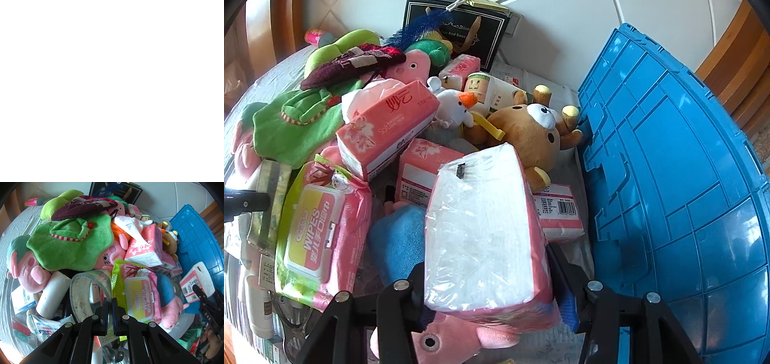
* **real distance the white cylinder at (52,293) to the big green plush cloth at (70,246):** 0.100 m
* **estimated depth of the dark red knitted hat at (84,208):** 0.153 m
* **estimated depth of the blue dress at (164,290):** 0.199 m
* **true distance the dark red knitted hat at (84,208) to the blue dress at (164,290):** 0.296 m
* **range offset the pink tissue pack at (145,247) behind the white cylinder at (52,293):** 0.021 m
* **the spot at pixel (173,253) rearward offset from the big green plush cloth at (70,246):** 0.130 m
